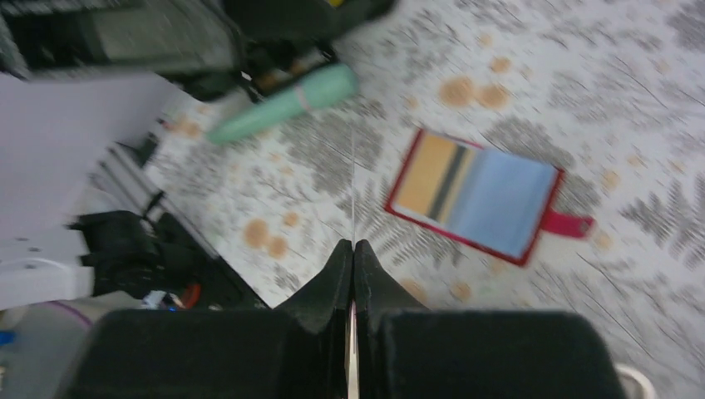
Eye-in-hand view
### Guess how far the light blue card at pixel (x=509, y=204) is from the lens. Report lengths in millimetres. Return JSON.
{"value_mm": 352}

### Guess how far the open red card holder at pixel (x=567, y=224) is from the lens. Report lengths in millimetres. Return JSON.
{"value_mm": 336}

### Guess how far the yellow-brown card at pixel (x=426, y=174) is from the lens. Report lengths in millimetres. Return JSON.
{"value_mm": 389}

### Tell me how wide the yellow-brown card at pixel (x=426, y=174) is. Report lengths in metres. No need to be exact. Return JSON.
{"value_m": 0.06}

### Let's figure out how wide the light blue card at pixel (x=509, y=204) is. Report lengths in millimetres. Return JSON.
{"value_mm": 79}

